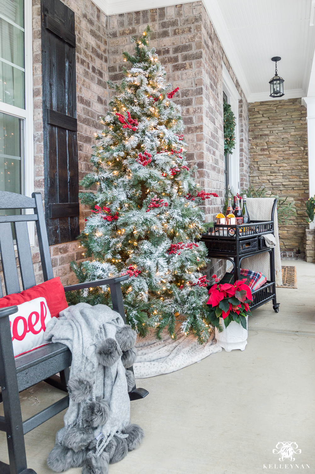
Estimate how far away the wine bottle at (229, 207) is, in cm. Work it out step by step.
Edges: (229, 197), (225, 218)
Real size ≈ 18.6 cm
Size in the image = √((229 - 225)² + (218 - 197)²) = 21 px
Focal length ≈ 340 px
Distance = focal length × real size / size in the image = 340 × 18.6 / 21 = 301.1 cm
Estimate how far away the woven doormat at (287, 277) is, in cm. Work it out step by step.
Edges: (287, 266), (287, 288)
Real size ≈ 28.6 cm
Size in the image = 288 - 266 = 22 px
Distance = focal length × real size / size in the image = 340 × 28.6 / 22 = 442.0 cm
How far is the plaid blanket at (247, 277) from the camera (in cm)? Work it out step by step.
Edges: (225, 273), (265, 283)
Real size ≈ 33.8 cm
Size in the image = √((265 - 225)² + (283 - 273)²) = 41 px
Distance = focal length × real size / size in the image = 340 × 33.8 / 41 = 280.3 cm
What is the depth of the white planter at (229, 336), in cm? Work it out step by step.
Edges: (231, 321), (231, 350)
Real size ≈ 18.9 cm
Size in the image = 350 - 321 = 29 px
Distance = focal length × real size / size in the image = 340 × 18.9 / 29 = 221.6 cm
